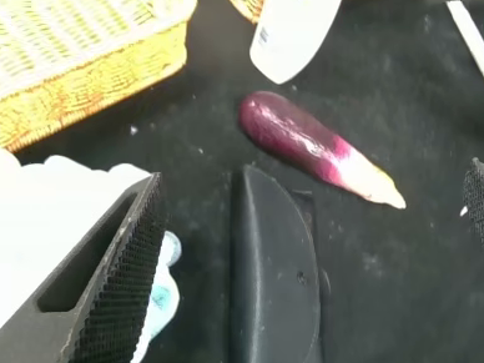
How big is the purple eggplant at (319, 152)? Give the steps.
True size ~ 17.5 cm
Opposite edges: (242, 104), (405, 206)
Apparent size = sqrt((405 - 242)**2 + (206 - 104)**2) = 192 px
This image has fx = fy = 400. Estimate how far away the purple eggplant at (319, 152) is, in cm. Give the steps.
Distance from the camera = focal length * true size / apparent size = 400 * 17.5 / 192 = 36.5 cm
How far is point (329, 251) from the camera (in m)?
0.340
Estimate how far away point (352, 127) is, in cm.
39.9
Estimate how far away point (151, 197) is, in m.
0.107
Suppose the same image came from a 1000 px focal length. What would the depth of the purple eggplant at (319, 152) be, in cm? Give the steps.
Distance from the camera = focal length * true size / apparent size = 1000 * 17.5 / 192 = 91.1 cm
